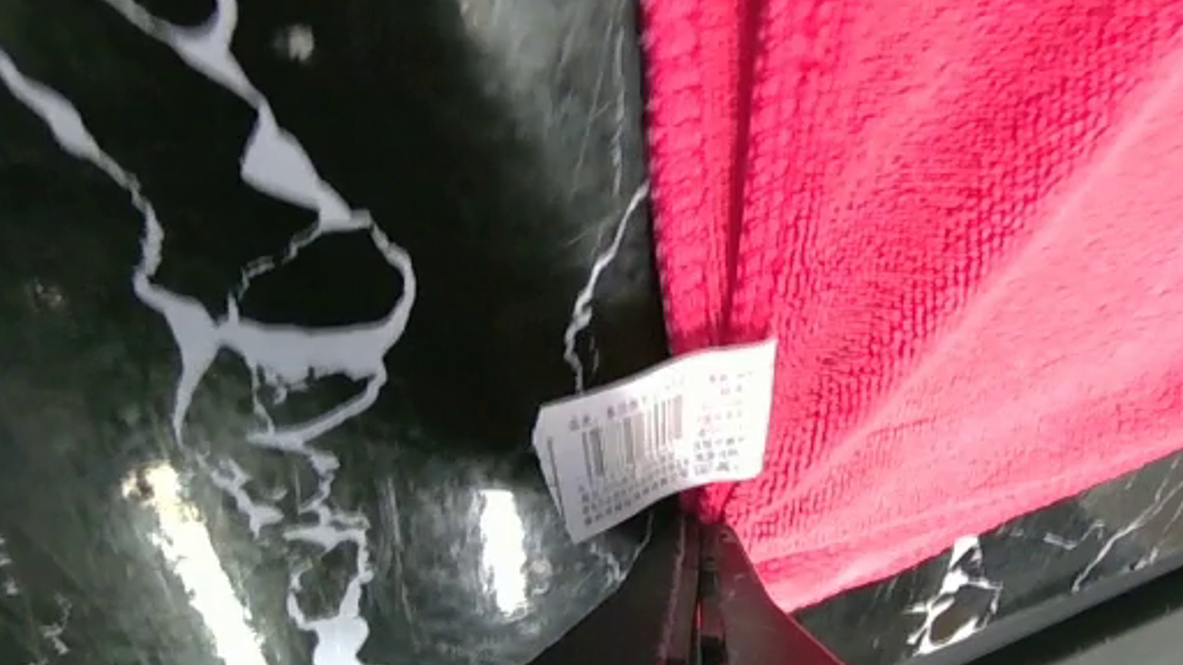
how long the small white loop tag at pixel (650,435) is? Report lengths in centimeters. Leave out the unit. 3.4
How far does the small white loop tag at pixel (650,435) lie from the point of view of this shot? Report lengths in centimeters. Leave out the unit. 12.7
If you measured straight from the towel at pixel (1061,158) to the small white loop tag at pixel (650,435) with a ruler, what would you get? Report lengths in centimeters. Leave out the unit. 6.8
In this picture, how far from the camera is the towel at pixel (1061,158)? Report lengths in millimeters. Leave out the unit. 121
